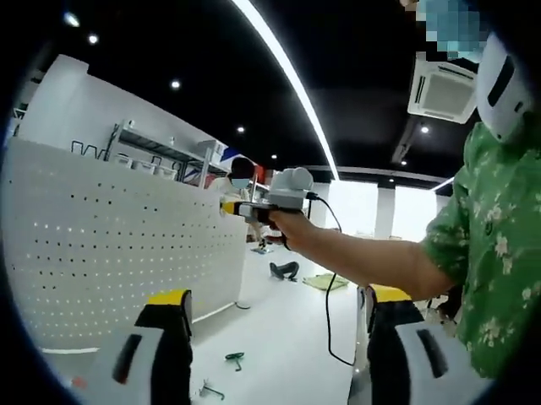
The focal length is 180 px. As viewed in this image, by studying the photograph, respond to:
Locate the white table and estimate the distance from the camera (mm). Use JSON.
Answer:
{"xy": [278, 337], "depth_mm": 399}

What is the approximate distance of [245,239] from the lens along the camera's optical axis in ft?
1.966

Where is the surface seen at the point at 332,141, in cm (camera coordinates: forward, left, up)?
(375.1, -128.4, 150.5)

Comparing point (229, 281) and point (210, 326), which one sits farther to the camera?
point (229, 281)

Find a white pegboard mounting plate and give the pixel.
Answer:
(110, 245)

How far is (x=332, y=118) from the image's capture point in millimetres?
2881

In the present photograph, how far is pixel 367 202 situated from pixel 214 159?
15.332 feet

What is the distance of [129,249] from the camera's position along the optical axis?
0.786 ft

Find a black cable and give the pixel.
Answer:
[327, 312]

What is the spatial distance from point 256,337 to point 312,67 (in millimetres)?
2566

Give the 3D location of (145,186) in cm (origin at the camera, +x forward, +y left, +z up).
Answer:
(26.6, 24.3, 3.9)

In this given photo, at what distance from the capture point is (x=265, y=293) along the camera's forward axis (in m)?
0.704

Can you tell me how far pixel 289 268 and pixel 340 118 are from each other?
290.0cm

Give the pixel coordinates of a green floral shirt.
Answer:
[491, 253]

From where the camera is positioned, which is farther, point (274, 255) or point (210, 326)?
point (274, 255)

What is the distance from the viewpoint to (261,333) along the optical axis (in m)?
0.405

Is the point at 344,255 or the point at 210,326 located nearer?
the point at 344,255

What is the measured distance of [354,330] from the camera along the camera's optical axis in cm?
43.3

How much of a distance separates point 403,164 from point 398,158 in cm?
69.8

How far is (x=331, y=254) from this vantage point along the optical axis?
26.7cm

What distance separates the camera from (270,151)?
188.84 inches
